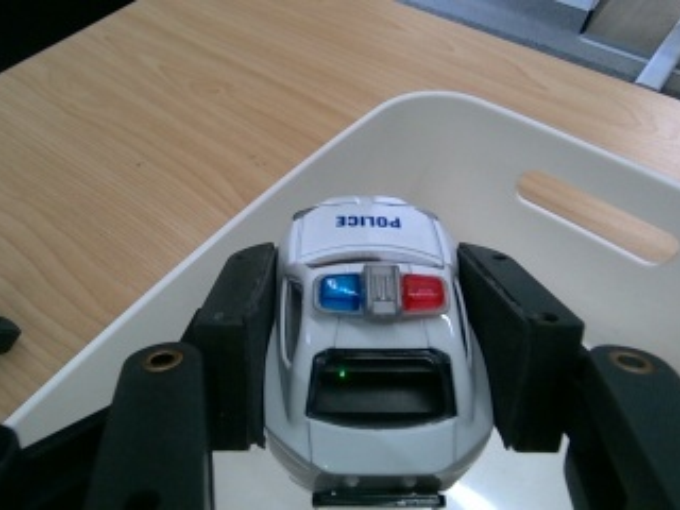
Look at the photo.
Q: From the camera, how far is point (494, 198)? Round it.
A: 23 cm
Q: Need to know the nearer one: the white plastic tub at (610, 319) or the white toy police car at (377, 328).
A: the white toy police car
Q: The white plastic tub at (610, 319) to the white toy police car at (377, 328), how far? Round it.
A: 20 cm
